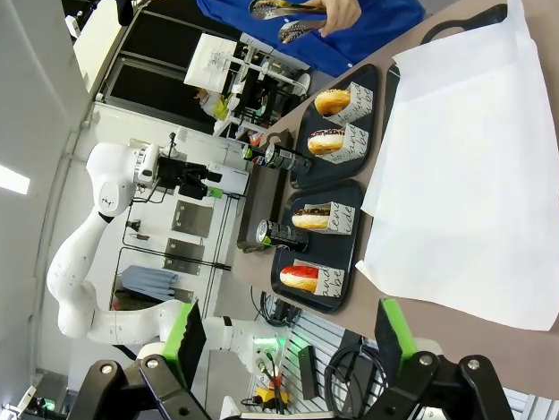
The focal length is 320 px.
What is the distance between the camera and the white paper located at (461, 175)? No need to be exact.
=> ~15 inches
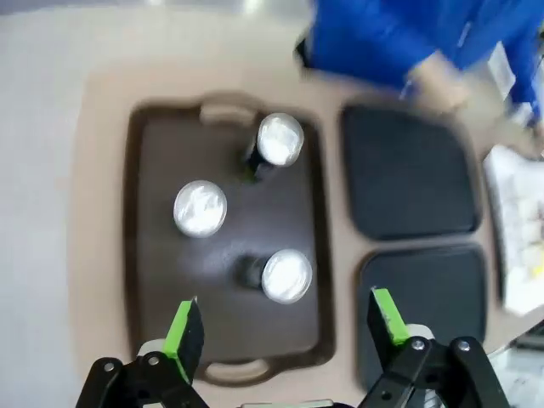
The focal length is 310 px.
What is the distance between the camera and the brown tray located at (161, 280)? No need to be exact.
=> ~15 inches
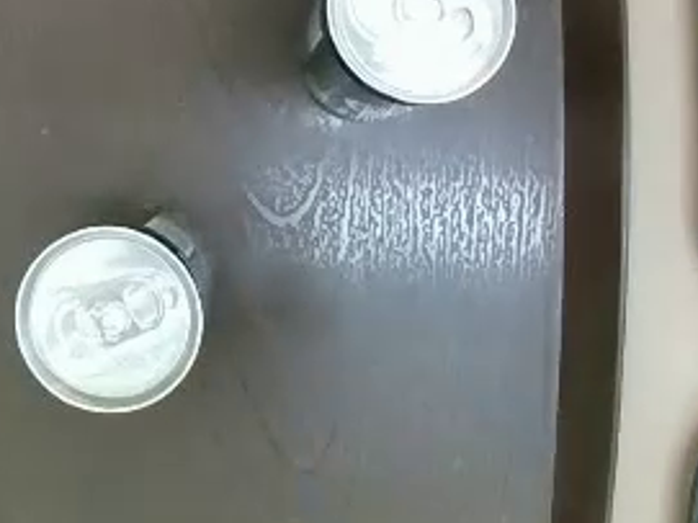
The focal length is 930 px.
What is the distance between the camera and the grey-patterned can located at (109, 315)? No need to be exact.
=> ~10 inches
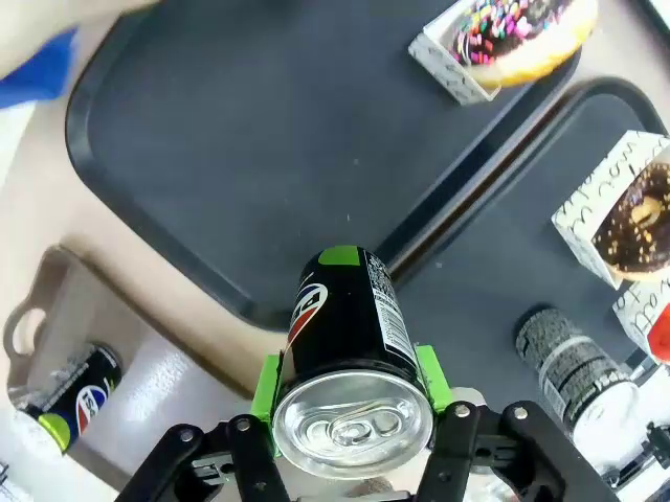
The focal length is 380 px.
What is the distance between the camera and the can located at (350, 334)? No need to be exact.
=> ~5 inches
